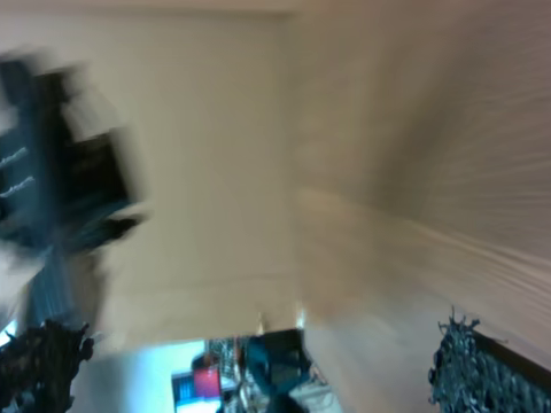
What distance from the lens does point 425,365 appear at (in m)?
0.45

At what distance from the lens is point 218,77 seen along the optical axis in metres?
0.84

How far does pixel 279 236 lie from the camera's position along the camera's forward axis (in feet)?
2.99

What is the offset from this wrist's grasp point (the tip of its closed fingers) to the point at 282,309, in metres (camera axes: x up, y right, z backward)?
(-0.222, 0.022, -0.837)

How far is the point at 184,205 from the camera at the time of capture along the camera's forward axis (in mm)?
845

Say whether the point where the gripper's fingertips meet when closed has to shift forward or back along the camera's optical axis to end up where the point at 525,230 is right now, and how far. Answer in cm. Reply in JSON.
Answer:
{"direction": "forward", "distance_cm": 20.8}

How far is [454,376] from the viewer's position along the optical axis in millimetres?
90

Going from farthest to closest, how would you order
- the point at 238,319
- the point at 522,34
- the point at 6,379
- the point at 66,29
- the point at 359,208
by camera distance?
the point at 238,319
the point at 66,29
the point at 359,208
the point at 522,34
the point at 6,379

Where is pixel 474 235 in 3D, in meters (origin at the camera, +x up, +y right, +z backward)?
(-0.028, 0.187, -0.356)

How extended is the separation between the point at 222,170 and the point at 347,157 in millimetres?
345

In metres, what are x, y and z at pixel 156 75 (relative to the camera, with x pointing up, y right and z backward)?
(0.288, -0.261, -0.804)

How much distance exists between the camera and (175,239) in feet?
2.78

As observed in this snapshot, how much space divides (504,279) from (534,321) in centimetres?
3.9

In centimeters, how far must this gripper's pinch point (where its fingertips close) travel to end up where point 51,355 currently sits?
4.8

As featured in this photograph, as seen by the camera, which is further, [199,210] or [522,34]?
[199,210]

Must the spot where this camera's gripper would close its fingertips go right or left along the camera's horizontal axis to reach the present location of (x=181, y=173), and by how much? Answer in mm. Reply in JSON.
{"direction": "left", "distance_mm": 209}

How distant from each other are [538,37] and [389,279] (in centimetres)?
32.5

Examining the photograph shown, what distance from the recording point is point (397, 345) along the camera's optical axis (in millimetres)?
504

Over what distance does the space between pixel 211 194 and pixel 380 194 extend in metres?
0.45

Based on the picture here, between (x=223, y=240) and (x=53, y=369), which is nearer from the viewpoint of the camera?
(x=53, y=369)

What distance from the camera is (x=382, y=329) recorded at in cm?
54.0

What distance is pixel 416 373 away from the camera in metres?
0.47

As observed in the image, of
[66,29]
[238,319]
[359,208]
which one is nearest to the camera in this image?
[359,208]

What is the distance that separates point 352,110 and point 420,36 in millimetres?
182

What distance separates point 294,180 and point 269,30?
0.36 m

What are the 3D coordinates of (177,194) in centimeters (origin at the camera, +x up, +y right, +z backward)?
(2.7, -22.3, -83.9)
